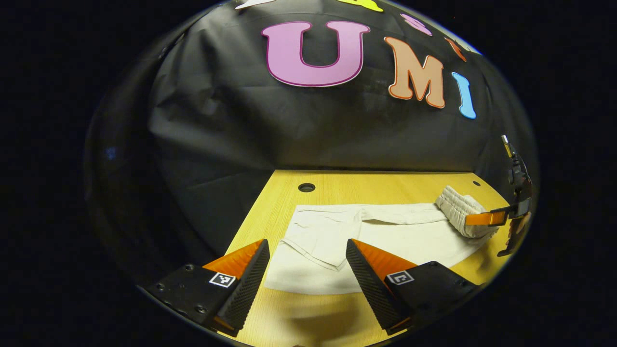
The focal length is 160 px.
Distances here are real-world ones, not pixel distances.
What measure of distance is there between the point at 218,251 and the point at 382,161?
2.949ft

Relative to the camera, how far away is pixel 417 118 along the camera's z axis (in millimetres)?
428

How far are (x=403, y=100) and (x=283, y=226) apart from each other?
0.577 metres

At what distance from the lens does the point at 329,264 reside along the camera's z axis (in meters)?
0.226

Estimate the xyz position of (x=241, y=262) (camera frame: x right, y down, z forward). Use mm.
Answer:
(-51, 75, 93)

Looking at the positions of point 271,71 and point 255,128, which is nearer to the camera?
point 271,71

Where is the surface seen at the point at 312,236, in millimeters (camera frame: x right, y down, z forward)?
(9, 143, 297)

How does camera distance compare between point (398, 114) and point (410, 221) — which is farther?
point (398, 114)

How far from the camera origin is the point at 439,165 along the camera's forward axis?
1.767 feet

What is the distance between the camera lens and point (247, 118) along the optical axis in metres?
0.444

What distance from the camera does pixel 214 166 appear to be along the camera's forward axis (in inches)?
19.27

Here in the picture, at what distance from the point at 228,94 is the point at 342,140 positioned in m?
0.417

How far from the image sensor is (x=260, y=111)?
43.3 centimetres

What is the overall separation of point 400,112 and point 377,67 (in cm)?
19.5

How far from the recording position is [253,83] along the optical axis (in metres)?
0.367

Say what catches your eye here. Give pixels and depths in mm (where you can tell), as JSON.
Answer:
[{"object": "black cloth wall", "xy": [289, 130], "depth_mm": 485}, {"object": "waist", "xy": [458, 207]}, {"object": "yellow table", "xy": [337, 185], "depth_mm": 515}]

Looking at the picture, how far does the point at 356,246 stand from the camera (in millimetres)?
122
